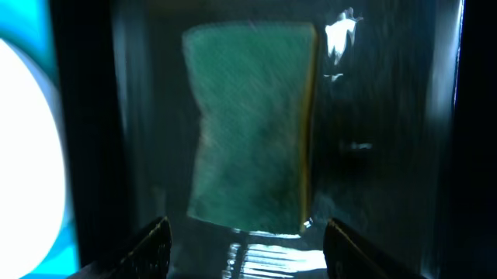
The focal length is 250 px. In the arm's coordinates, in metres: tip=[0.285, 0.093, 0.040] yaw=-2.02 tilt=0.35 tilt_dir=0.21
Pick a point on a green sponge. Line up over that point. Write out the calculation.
Green sponge: pixel (252, 123)
Going straight down, the gripper lands at: (255, 209)
Offset right in the image: about -0.002 m
Offset up in the image: about 0.039 m
Image right, in the arm's axes = (cos(yaw), sin(yaw)) = (cos(-2.02), sin(-2.02)) = (-0.434, -0.901)
Image up, in the arm's axes = (-sin(yaw), cos(yaw)) = (0.901, -0.434)
Move = offset right * image right + offset up * image up = -0.002 * (-0.434, -0.901) + 0.039 * (0.901, -0.434) = (0.036, -0.015) m
Goal = tip + move = (0.285, 0.093) + (0.036, -0.015) = (0.321, 0.078) m
Length of the move = sqrt(0.036^2 + (-0.015)^2) = 0.039 m
Already lined up (within 0.02 m)? 0.039 >= 0.02, so no
